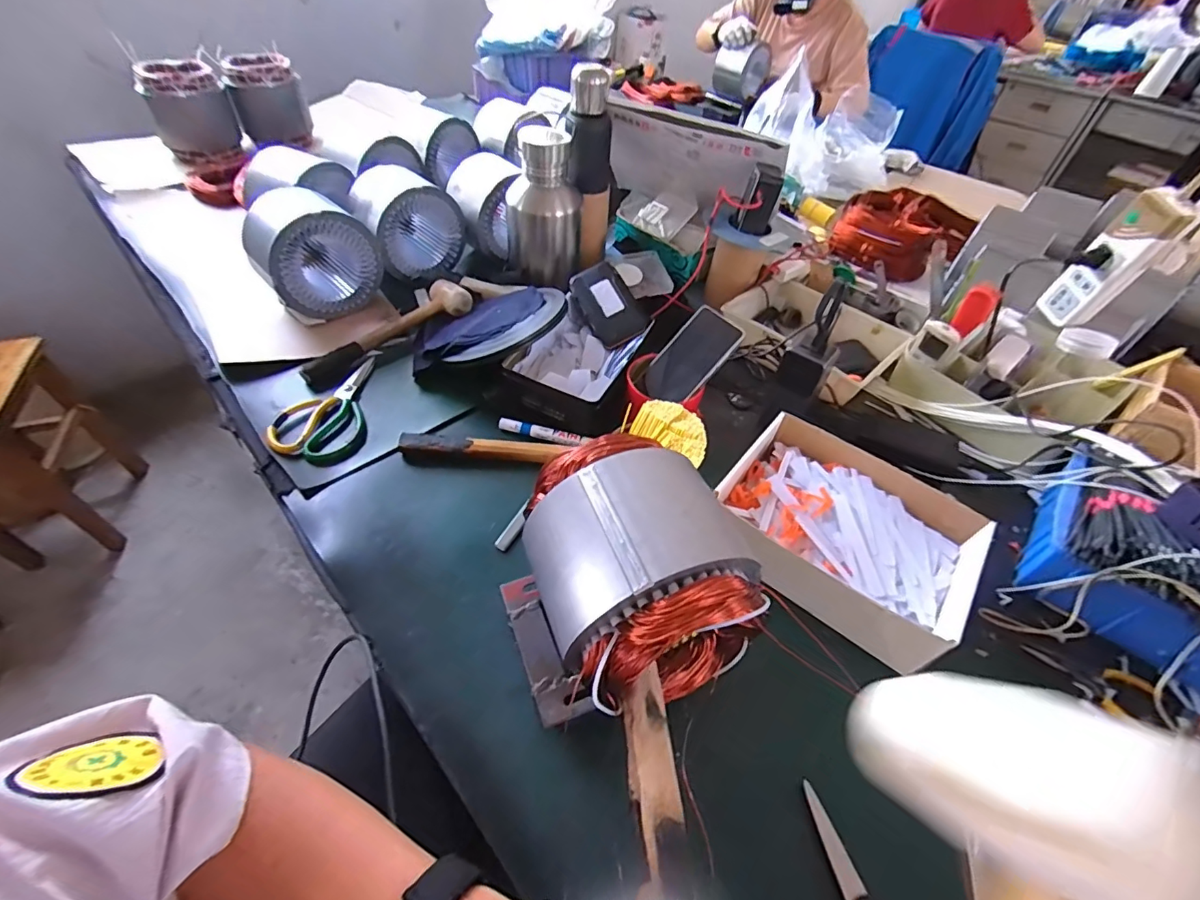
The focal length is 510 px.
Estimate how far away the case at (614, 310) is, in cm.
74.9
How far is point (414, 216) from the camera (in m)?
0.77
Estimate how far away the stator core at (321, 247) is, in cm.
75.4
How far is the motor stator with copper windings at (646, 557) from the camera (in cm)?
38.6
